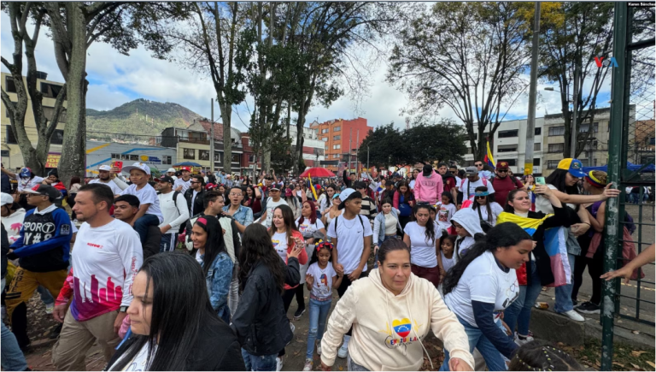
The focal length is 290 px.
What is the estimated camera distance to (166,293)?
1.26m

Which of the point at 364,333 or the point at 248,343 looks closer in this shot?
the point at 364,333

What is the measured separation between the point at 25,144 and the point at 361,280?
14642mm

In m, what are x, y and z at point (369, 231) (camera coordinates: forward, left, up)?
(4.03, -0.58, -0.64)

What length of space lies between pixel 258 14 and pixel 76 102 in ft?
31.0

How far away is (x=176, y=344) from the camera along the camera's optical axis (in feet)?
4.14

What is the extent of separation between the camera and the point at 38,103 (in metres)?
11.3

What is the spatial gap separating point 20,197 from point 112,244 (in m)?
6.47

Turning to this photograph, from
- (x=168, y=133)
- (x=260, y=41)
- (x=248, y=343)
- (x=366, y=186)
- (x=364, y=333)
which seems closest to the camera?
(x=364, y=333)

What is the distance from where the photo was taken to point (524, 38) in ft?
47.6

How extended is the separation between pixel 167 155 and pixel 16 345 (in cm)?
4661

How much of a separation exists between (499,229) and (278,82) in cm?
1149

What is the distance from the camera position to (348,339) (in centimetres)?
357

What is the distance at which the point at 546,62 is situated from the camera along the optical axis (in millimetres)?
16750

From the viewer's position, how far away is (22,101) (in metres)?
11.1

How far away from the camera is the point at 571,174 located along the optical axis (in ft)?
12.1

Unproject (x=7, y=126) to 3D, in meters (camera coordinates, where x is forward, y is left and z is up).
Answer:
(32.84, 36.79, 6.76)

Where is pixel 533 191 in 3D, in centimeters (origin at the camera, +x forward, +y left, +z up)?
(333, -239, -6)

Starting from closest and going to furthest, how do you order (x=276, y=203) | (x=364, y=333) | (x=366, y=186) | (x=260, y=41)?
1. (x=364, y=333)
2. (x=276, y=203)
3. (x=366, y=186)
4. (x=260, y=41)

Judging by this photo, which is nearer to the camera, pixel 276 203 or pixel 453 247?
pixel 453 247

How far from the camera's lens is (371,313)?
1957 mm

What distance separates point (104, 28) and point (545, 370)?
16.6 meters

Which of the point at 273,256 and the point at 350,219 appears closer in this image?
the point at 273,256
